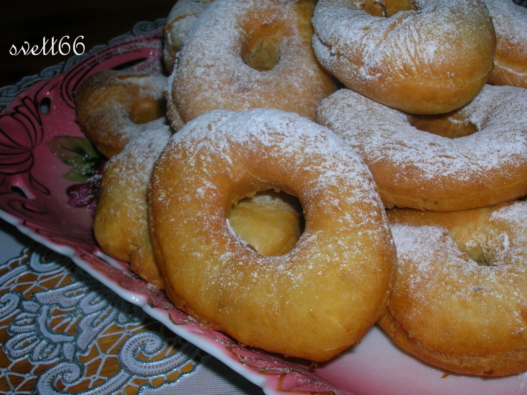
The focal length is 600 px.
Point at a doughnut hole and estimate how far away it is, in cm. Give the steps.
Location: (268, 221)
Edges: (229, 214), (303, 228)
Apparent size = √((303 - 229)² + (228 - 214)²) = 75 px
True size ≈ 2.8 cm
Depth = focal length · true size / apparent size = 600 · 2.8 / 75 = 22.4 cm
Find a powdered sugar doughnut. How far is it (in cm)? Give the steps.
Location: (250, 280)
Edges: (178, 132), (363, 333)
Apparent size = √((363 - 178)² + (333 - 132)²) = 273 px
True size ≈ 8.6 cm
Depth = focal length · true size / apparent size = 600 · 8.6 / 273 = 18.9 cm
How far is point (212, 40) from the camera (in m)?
0.237
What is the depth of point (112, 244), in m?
0.225
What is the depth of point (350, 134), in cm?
21.1
